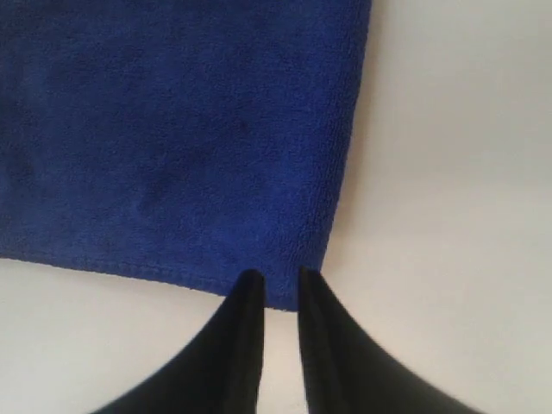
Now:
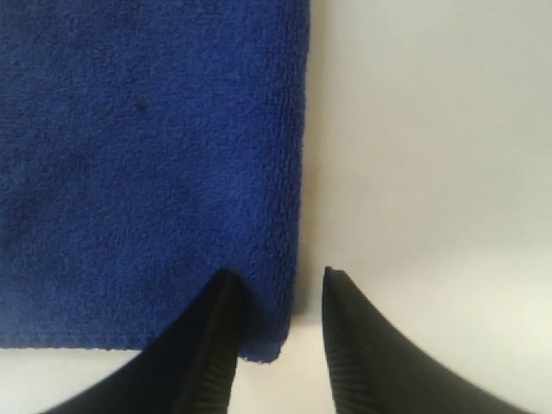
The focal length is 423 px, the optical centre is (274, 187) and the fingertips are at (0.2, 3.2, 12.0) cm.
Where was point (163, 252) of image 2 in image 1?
[242, 221]
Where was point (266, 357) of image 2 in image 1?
[289, 307]
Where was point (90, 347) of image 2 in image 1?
[180, 284]
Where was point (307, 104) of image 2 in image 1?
[353, 131]
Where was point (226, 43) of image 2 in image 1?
[304, 87]
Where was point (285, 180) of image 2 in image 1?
[332, 179]
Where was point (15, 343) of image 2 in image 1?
[136, 273]
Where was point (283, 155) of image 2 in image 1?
[333, 162]
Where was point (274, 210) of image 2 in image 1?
[323, 197]
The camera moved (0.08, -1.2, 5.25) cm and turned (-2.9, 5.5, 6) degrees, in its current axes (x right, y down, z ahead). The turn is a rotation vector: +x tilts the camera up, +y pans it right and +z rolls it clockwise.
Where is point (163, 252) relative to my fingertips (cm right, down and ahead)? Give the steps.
In image 1: (242, 221)
Lens distortion: small
With the camera's turn undone = (242, 221) rotated by (2.9, -5.5, -6) degrees = (204, 205)
Disparity in y = 205 - 252 = -47 px
Pixels from centre = 205 - 187 = 18 px
Depth = (focal length × move down - pixels from centre × move ahead) / disparity = (423 × (-1.2) - 18 × 5.25) / (-47) = (-507.6 - 94.5) / (-47) = -602.1 / (-47) = 12.8 cm
Right of the camera = (x - centre x) × depth / focal length = (163 - 274) × 12.8 / 423 = -3.4 cm
Down from the camera = (y - centre y) × depth / focal length = (252 - 187) × 12.8 / 423 = 2.0 cm
From the fingertips = (right, down, depth) - fingertips = (-3.4, 2.0, 12.8) - (0.2, 3.2, 12.0) = (-3.6, -1.2, 0.8) cm
Would closing now pinch that exact spot? maybe
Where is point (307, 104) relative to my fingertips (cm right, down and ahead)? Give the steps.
In image 1: (353, 131)
Lens distortion: small
With the camera's turn undone = (353, 131) rotated by (2.9, -5.5, -6) degrees = (305, 104)
Disparity in x = 305 - 307 = -2 px, too small to triangulate
Estimated depth ≈ 12.7 cm
Right of the camera = (x - centre x) × depth / focal length = (307 - 274) × 12.7 / 423 = 1.0 cm
Down from the camera = (y - centre y) × depth / focal length = (104 - 187) × 12.7 / 423 = -2.5 cm
From the fingertips = (right, down, depth) - fingertips = (1.0, -2.5, 12.7) - (0.2, 3.2, 12.0) = (0.8, -5.7, 0.7) cm
Would closing now pinch that exact spot? no
